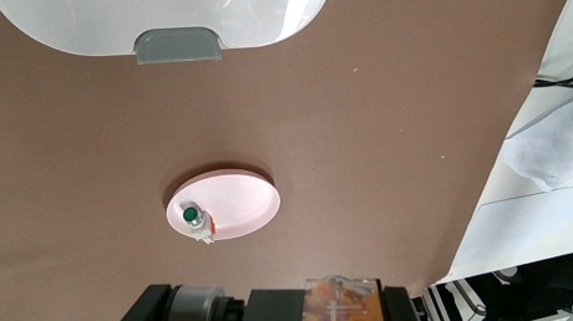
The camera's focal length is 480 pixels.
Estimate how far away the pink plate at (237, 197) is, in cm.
78.2
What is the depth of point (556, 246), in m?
1.338
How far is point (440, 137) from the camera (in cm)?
81.4
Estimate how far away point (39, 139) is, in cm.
61.8
